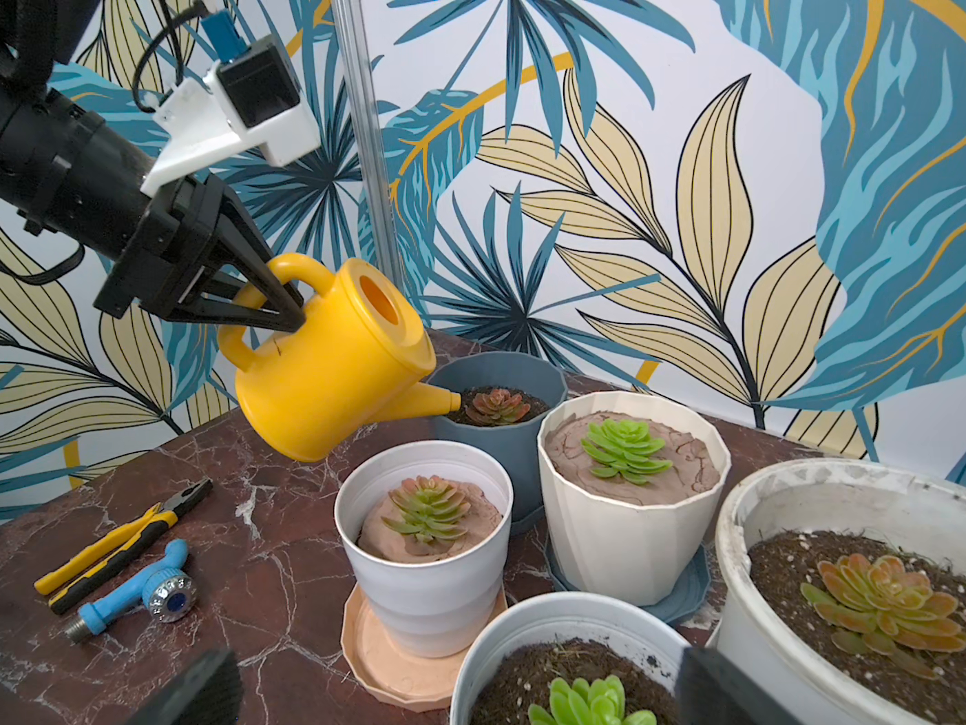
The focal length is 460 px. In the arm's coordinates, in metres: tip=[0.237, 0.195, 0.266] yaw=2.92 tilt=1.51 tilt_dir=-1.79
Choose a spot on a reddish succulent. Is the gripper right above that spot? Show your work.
Reddish succulent: pixel (497, 405)
Going straight down, the gripper lands: below the image
Offset right in the image ≈ 0.027 m
Offset up in the image ≈ 0.331 m
Image right, in the arm's axes = (cos(yaw), sin(yaw)) = (cos(2.92), sin(2.92)) = (-0.976, 0.220)
Image up, in the arm's axes = (-sin(yaw), cos(yaw)) = (-0.220, -0.976)
Move = offset right × image right + offset up × image up = 0.027 × (-0.976, 0.220) + 0.331 × (-0.220, -0.976) = (-0.099, -0.317) m
New position = tip + move = (0.237, 0.195) + (-0.099, -0.317) = (0.138, -0.122) m
Length of the move = √((-0.099)² + (-0.317)²) = 0.332 m
Lined up (within 0.02 m)? 0.332 ≥ 0.02, so no
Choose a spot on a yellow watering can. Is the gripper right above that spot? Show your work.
Yellow watering can: pixel (335, 373)
Going straight down, the gripper lands: below the image
Offset right in the image ≈ -0.087 m
Offset up in the image ≈ 0.225 m
Image right, in the arm's axes = (cos(yaw), sin(yaw)) = (cos(2.92), sin(2.92)) = (-0.976, 0.220)
Image up, in the arm's axes = (-sin(yaw), cos(yaw)) = (-0.220, -0.976)
Move = offset right × image right + offset up × image up = -0.087 × (-0.976, 0.220) + 0.225 × (-0.220, -0.976) = (0.035, -0.239) m
New position = tip + move = (0.237, 0.195) + (0.035, -0.239) = (0.272, -0.044) m
Length of the move = √(0.035² + (-0.239)²) = 0.242 m
Lined up (within 0.02 m)? 0.242 ≥ 0.02, so no
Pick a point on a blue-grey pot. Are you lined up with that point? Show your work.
Blue-grey pot: pixel (522, 436)
Going straight down, the gripper lands: below the image
Offset right in the image ≈ 0.043 m
Offset up in the image ≈ 0.270 m
Image right, in the arm's axes = (cos(yaw), sin(yaw)) = (cos(2.92), sin(2.92)) = (-0.976, 0.220)
Image up, in the arm's axes = (-sin(yaw), cos(yaw)) = (-0.220, -0.976)
Move = offset right × image right + offset up × image up = 0.043 × (-0.976, 0.220) + 0.270 × (-0.220, -0.976) = (-0.101, -0.254) m
New position = tip + move = (0.237, 0.195) + (-0.101, -0.254) = (0.136, -0.059) m
Length of the move = √((-0.101)² + (-0.254)²) = 0.273 m
Lined up (within 0.02 m)? 0.273 ≥ 0.02, so no
